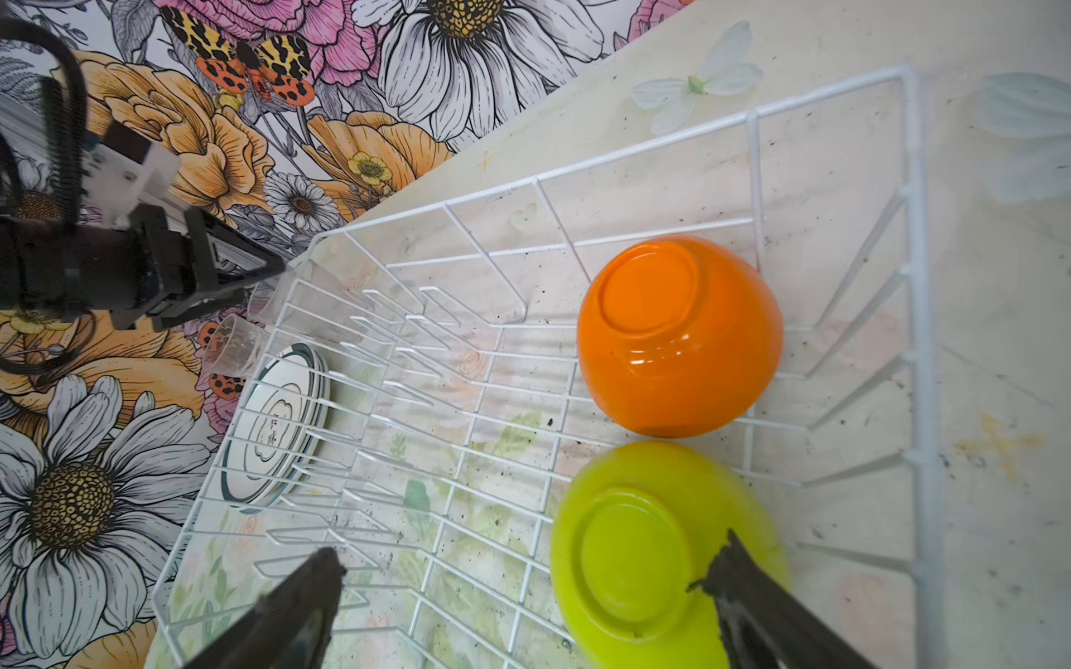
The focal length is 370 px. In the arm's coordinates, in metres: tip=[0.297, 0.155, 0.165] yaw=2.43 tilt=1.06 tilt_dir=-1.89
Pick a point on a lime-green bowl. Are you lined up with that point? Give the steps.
Lime-green bowl: pixel (632, 556)
Where the gripper would land if lowered straight down: (626, 563)
Error right in the image ~ 0.002 m
Error up in the image ~ 0.002 m
Image right, in the arm's axes = (cos(yaw), sin(yaw)) = (cos(2.43), sin(2.43)) = (-0.757, 0.653)
Image up, in the arm's axes = (-sin(yaw), cos(yaw)) = (-0.653, -0.757)
Move = error right * image right + error up * image up = 0.002 * (-0.757, 0.653) + 0.002 * (-0.653, -0.757) = (-0.003, 0.000) m
Goal = tip + move = (0.297, 0.155) + (-0.003, 0.000) = (0.294, 0.155) m
Length of the move = sqrt((-0.003)**2 + 0.000**2) = 0.003 m
Lined up (within 0.02 m)? 0.003 < 0.02, so yes
